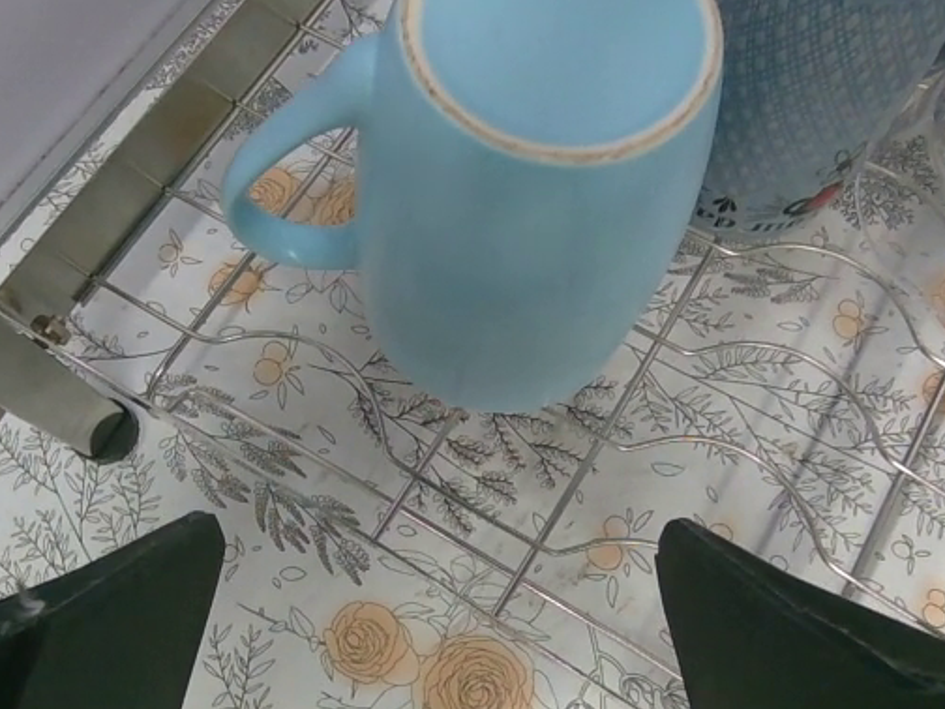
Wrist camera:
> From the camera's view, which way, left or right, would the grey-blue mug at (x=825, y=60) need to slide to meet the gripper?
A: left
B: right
A
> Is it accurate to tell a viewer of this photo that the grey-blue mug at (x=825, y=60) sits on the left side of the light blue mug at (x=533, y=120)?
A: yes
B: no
B
